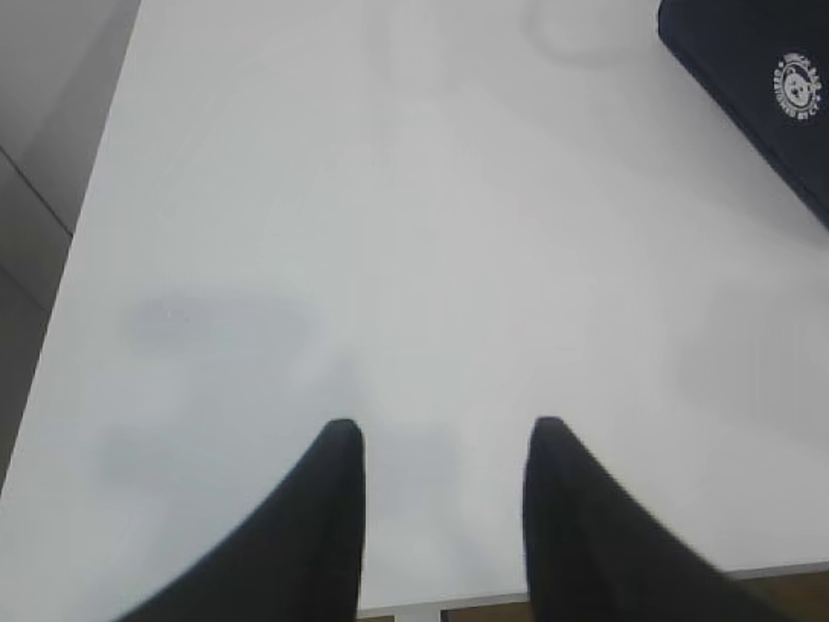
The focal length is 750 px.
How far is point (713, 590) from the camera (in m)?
0.072
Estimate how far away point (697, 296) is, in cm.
40.2
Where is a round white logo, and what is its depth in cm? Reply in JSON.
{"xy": [796, 76], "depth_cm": 39.3}
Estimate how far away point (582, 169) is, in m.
0.468
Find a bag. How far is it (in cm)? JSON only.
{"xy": [791, 25], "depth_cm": 38.4}
